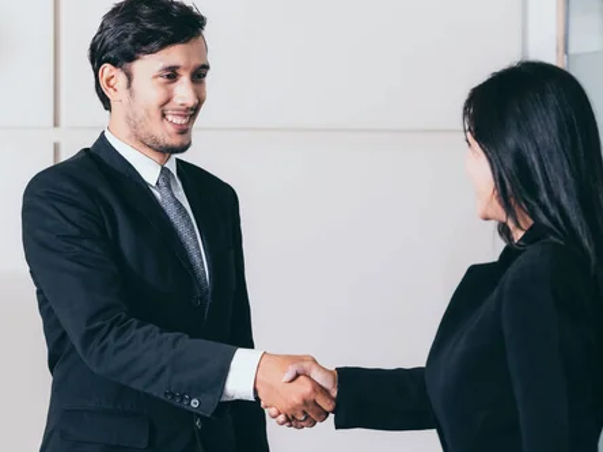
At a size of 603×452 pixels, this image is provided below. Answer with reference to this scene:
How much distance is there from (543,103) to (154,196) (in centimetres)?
79

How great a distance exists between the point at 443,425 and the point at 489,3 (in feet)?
5.43

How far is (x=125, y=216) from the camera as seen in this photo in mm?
2078

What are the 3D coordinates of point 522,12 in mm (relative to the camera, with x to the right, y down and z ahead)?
(612, -591, 3152)

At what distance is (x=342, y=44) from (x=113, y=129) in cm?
97

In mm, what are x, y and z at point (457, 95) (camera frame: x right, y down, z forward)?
(425, -357, 3112)

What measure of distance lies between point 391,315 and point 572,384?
4.88 feet

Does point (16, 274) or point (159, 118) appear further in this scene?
point (16, 274)

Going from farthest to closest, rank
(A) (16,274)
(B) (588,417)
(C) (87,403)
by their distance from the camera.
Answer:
1. (A) (16,274)
2. (C) (87,403)
3. (B) (588,417)

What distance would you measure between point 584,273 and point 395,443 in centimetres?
154

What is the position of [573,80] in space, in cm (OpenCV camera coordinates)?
(42, -22, 174)

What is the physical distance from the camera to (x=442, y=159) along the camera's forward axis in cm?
309

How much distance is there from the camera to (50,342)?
2121mm

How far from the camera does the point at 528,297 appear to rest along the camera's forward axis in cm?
161

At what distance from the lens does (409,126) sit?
3.07 m

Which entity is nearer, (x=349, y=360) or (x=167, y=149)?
(x=167, y=149)

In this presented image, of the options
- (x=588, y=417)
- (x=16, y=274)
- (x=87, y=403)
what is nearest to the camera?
(x=588, y=417)

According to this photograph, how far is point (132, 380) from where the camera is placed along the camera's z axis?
2012 mm

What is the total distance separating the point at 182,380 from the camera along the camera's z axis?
202 cm

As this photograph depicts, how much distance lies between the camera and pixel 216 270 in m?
2.16

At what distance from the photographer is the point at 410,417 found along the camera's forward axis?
2232 mm

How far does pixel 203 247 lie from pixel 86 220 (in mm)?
245

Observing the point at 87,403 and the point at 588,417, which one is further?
the point at 87,403
